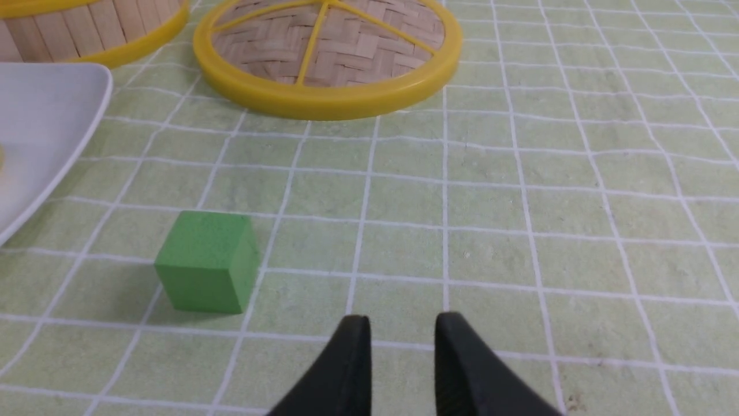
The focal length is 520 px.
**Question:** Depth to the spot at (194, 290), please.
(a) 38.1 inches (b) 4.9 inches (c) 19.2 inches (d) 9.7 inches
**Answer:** (d)

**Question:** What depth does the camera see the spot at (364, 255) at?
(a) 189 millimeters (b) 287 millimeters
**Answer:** (b)

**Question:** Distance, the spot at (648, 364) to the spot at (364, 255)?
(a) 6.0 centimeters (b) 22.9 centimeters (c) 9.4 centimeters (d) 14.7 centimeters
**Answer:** (d)

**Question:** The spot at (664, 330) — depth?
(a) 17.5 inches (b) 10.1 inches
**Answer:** (b)

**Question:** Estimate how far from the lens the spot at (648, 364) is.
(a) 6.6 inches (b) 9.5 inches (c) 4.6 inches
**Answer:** (b)

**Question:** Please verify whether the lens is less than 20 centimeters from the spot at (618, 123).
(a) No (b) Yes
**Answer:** (a)

